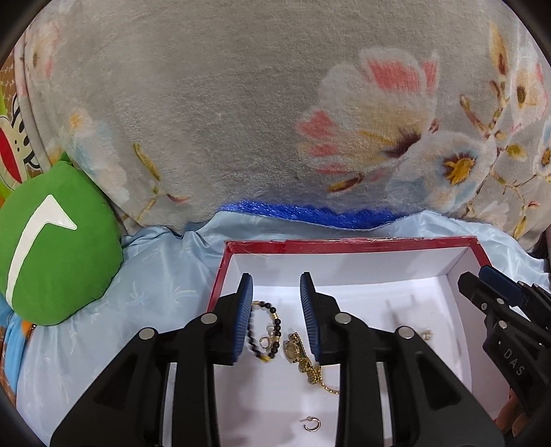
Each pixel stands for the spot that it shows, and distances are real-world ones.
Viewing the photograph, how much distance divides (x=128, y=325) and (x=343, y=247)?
0.304m

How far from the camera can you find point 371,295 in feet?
0.814

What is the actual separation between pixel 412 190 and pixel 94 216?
544 mm

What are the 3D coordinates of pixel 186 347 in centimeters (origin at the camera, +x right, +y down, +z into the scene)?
(-3.1, 4.4, 6.1)

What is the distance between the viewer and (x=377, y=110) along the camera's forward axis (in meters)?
0.196

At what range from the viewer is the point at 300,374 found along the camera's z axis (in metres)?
0.187

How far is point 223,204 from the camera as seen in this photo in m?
0.329

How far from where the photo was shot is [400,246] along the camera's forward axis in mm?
206

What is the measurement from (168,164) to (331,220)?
0.259m

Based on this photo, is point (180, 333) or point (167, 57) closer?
point (180, 333)

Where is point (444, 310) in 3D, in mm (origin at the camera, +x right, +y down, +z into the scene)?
(239, 124, 210)

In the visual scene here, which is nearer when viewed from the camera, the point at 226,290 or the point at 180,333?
the point at 180,333

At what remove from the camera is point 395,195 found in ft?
0.989

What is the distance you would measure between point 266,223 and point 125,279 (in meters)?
0.260

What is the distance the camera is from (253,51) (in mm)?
159

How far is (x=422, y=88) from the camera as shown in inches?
6.31

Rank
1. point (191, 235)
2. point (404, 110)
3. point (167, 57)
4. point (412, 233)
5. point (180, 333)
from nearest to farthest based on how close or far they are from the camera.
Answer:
point (180, 333) < point (167, 57) < point (404, 110) < point (412, 233) < point (191, 235)

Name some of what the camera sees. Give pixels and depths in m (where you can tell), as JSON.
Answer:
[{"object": "green cushion", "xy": [52, 248]}, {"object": "black bead bracelet", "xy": [272, 318]}, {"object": "gold watch", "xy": [298, 351], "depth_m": 0.200}, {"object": "grey floral blanket", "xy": [276, 103], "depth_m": 0.206}, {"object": "gold hoop", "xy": [312, 423]}]
